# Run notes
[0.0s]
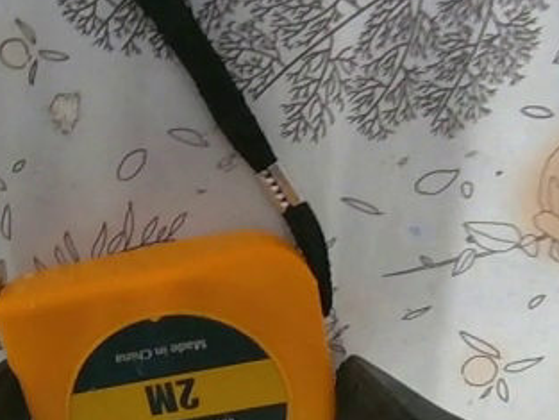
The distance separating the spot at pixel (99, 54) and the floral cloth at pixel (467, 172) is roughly 7 centimetres.
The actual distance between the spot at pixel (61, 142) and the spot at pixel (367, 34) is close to 6 centimetres.
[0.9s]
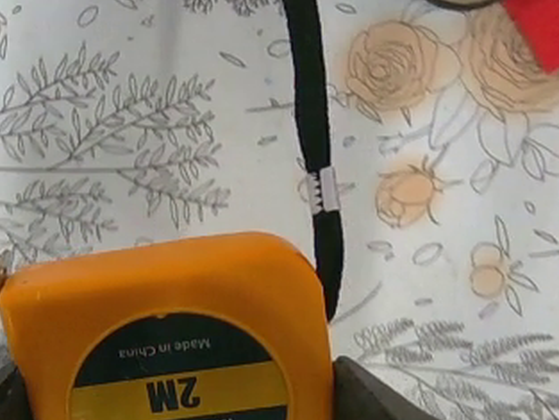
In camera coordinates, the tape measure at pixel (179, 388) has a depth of 13 centimetres.
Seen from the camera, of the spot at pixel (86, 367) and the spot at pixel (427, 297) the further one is the spot at pixel (427, 297).
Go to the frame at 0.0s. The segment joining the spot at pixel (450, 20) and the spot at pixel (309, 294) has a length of 6 centimetres.
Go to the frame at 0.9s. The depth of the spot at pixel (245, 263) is 12 centimetres.
